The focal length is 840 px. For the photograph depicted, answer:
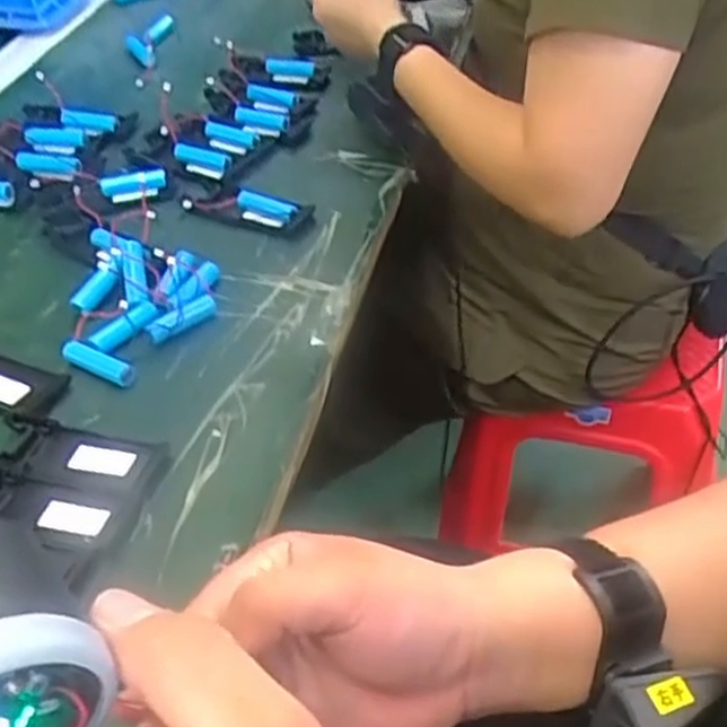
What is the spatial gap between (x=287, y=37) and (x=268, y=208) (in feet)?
1.05

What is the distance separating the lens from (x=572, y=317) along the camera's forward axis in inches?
32.13

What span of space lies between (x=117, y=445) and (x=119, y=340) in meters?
0.09

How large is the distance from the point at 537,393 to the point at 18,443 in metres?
0.52

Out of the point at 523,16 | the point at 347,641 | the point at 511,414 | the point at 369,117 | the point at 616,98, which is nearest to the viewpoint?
the point at 347,641

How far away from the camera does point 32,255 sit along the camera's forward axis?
0.68 m

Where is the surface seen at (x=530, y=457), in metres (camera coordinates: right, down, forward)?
(0.260, 0.147, 1.271)

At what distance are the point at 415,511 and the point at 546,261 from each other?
634 millimetres

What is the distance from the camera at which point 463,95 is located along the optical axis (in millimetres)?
688

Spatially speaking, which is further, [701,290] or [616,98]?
[701,290]

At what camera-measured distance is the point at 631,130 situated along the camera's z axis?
0.62 metres

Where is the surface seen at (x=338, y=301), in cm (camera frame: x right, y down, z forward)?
(-1.6, -4.3, 61.8)

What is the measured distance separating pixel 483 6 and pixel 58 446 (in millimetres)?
506

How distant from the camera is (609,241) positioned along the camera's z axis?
764 millimetres

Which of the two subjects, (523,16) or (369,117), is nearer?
(523,16)

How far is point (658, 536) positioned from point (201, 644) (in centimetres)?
26.2

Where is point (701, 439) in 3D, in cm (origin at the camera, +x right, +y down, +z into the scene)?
(38.9, 8.7, 91.5)

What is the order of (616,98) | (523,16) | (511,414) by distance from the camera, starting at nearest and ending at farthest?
(616,98)
(523,16)
(511,414)

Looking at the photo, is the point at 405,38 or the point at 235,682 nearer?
the point at 235,682

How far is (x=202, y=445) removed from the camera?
526 mm

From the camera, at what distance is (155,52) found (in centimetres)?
90.4

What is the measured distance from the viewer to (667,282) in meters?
0.79

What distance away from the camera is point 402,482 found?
4.297ft
